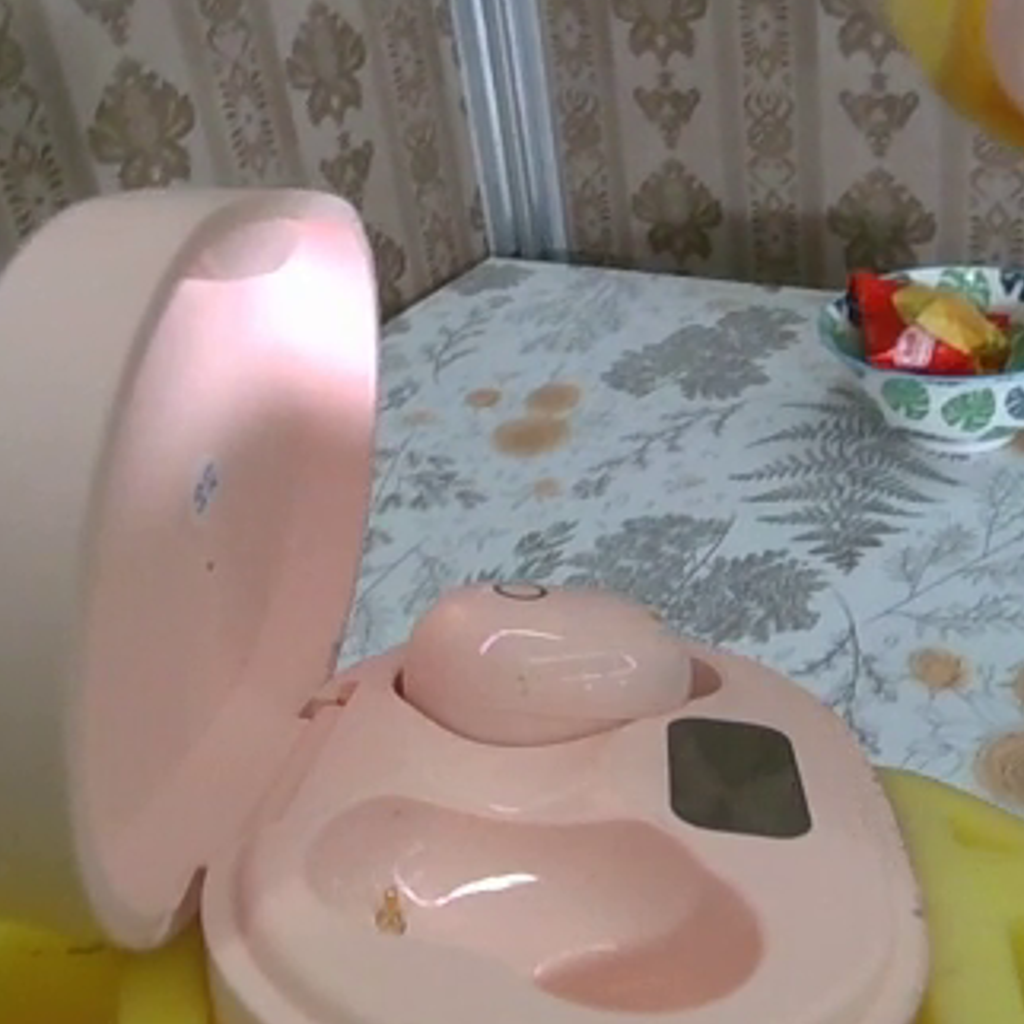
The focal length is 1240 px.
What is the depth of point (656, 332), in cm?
71.4
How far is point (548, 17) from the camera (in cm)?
82.6
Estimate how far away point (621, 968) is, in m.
0.06
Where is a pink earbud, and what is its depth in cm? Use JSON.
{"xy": [516, 663], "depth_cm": 8.4}
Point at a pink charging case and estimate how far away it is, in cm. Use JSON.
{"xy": [637, 939], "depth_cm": 6.5}
